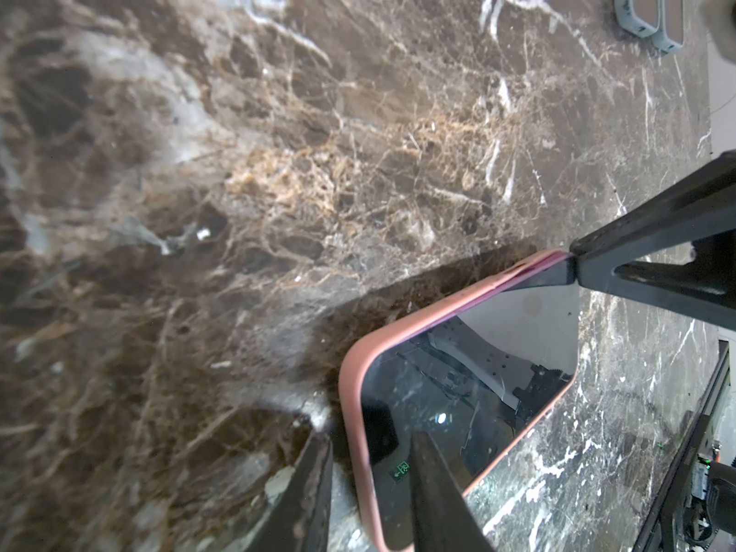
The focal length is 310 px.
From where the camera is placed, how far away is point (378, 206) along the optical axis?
112 mm

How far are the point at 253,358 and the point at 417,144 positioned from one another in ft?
0.310

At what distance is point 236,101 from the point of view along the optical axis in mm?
85

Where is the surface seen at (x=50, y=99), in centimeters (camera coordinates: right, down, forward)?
(-6.6, -3.5, 6.5)

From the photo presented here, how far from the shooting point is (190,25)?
79 mm

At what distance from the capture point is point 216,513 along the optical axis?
8.3 cm

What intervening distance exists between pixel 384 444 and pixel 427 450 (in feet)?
0.065

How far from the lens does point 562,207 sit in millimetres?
189

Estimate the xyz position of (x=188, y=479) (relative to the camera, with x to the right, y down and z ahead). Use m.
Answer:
(-0.046, 0.048, 0.079)

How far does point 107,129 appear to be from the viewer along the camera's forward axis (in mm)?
70

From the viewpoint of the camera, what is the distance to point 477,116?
0.144 metres

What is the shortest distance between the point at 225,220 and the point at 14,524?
0.072m

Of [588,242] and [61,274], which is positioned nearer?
[61,274]

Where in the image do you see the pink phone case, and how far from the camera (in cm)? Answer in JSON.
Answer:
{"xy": [352, 382], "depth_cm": 9.3}

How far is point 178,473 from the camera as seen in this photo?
78 millimetres

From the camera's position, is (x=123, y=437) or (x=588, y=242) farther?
(x=588, y=242)

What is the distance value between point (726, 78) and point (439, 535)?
28.76 inches
